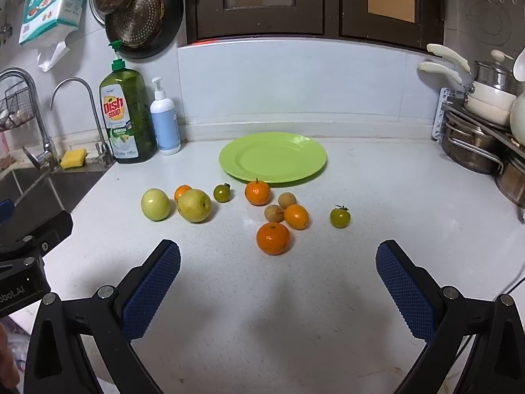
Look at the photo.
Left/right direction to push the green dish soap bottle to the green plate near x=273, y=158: right.
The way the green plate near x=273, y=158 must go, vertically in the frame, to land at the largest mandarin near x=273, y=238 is down.
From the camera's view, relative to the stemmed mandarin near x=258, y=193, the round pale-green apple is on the left.
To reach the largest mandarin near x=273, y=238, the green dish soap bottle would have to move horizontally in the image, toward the right.
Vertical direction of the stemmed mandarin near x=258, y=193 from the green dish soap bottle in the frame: down
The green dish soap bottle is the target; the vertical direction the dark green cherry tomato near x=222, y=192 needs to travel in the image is up.
